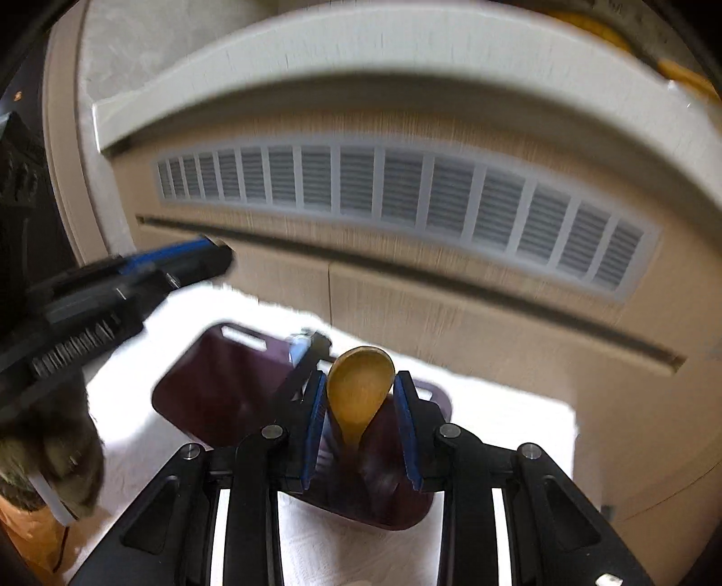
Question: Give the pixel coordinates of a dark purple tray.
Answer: (217, 388)

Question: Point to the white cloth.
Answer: (497, 406)

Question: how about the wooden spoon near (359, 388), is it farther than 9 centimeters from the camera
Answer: yes

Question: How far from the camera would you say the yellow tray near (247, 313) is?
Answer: can't see any yellow tray

